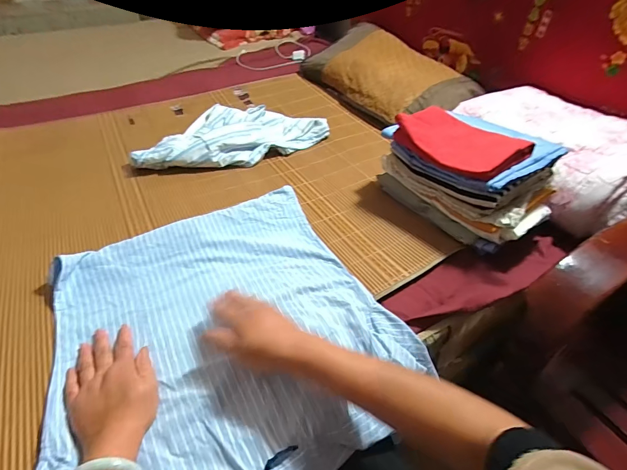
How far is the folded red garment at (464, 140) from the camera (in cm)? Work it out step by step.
Edge pixels: (395, 116), (518, 162)
True size ≈ 25.9 cm
Size in pixels = √((518 - 395)² + (162 - 116)²) = 131 px
Focal length ≈ 340 px
Depth = focal length · true size / size in pixels = 340 · 25.9 / 131 = 67.2 cm
